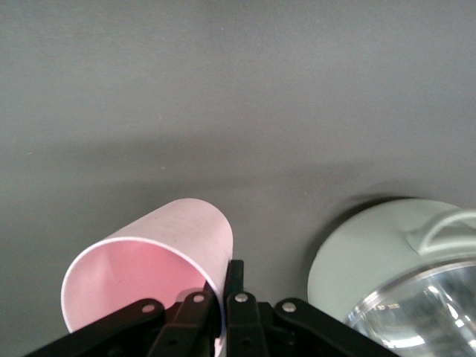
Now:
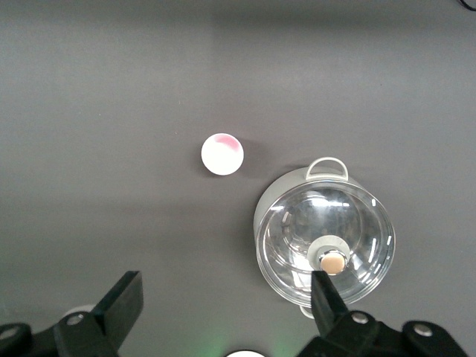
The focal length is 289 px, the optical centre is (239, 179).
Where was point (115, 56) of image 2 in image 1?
[24, 48]
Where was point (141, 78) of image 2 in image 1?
[83, 83]
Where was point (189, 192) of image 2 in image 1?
hidden
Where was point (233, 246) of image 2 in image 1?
hidden
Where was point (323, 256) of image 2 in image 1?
out of view
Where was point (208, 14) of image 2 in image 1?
out of view
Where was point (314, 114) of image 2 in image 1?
[398, 109]
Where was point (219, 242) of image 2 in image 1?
hidden
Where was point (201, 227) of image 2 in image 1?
hidden
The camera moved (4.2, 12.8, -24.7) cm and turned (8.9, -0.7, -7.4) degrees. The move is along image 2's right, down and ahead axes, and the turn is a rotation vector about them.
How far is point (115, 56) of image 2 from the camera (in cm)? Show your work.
Same point in image 1: (24, 48)
Lens distortion: small
Corrected for the turn = (24, 48) rotated by (-8.9, 0.7, 7.4) degrees = (57, 76)
Parallax in x = 57 − 115 = -58 px
Pixels from centre = 57 − 239 = -182 px
Depth = (focal length × move right − pixels from centre × move ahead) / parallax = (289 × 4.2 − (-182) × (-24.7)) / (-58) = (1213.8 − 4495.4) / (-58) = -3281.6 / (-58) = 56.6 cm
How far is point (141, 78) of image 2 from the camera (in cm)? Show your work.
Same point in image 1: (83, 83)
Lens distortion: small
Corrected for the turn = (83, 83) rotated by (-8.9, 0.7, 7.4) degrees = (104, 113)
Parallax in x = 104 − 141 = -37 px
Pixels from centre = 104 − 239 = -135 px
Depth = (focal length × move right − pixels from centre × move ahead) / parallax = (289 × 4.2 − (-135) × (-24.7)) / (-37) = (1213.8 − 3334.5) / (-37) = -2120.7 / (-37) = 57.3 cm
